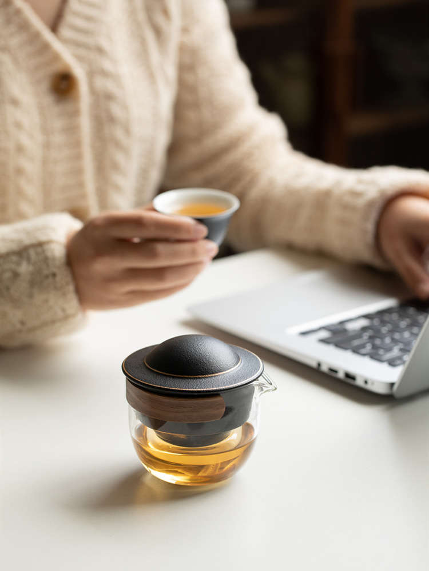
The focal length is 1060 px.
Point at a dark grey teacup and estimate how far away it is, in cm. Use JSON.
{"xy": [200, 208], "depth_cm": 96.7}
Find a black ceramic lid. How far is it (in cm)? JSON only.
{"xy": [192, 365], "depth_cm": 67.8}
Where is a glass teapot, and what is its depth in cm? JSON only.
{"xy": [194, 407], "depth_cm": 67.3}
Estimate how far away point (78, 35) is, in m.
1.162
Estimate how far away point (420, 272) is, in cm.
100.8
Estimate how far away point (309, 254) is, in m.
1.160
